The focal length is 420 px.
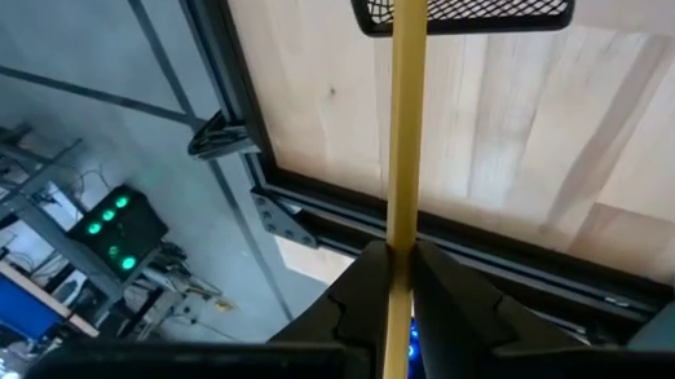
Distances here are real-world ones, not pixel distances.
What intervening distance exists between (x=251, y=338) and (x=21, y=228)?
8.191 feet

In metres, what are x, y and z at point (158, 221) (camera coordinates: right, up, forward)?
(-1.318, -0.239, 3.166)

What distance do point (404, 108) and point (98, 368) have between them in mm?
72

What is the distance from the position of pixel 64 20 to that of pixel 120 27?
0.361 meters

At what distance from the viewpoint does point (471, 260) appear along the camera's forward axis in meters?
0.310

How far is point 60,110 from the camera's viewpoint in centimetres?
257.2

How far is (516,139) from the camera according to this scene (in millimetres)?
236

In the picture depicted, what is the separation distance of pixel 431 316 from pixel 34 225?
323.4 cm

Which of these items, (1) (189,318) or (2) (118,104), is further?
(1) (189,318)

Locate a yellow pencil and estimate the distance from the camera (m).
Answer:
(409, 108), 0.090 m

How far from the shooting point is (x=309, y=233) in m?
0.383

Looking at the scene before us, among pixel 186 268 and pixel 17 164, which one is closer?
pixel 17 164

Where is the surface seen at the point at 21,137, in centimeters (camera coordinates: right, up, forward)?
(-233.0, 38.2, 320.5)

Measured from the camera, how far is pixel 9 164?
9.945ft

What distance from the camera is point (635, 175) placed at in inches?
8.53

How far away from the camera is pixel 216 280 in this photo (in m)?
3.637

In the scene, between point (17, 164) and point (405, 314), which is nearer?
point (405, 314)

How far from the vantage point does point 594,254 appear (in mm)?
272
